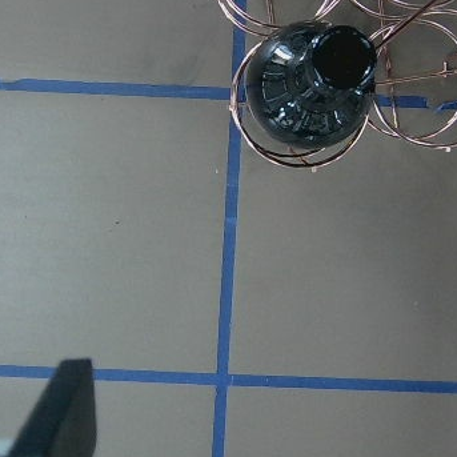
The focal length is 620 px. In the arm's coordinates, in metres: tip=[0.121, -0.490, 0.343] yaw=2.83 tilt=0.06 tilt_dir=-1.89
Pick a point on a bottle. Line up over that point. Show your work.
Bottle: at (311, 75)
Going straight down, the gripper lands at: (248, 200)
Gap right in the picture ≈ 0.021 m
Gap up in the picture ≈ 0.082 m
Picture right, in the arm's axes = (cos(yaw), sin(yaw)) = (cos(2.83), sin(2.83)) = (-0.952, 0.307)
Picture up, in the arm's axes = (-sin(yaw), cos(yaw)) = (-0.307, -0.952)
Move = gap right · picture right + gap up · picture up = 0.021 · (-0.952, 0.307) + 0.082 · (-0.307, -0.952) = (-0.045, -0.072) m
Target = tip + move = (0.121, -0.490) + (-0.045, -0.072) = (0.076, -0.562) m
Distance to move = √((-0.045)² + (-0.072)²) = 0.085 m
Lined up already (within 0.02 m)? 0.085 ≥ 0.02, so no
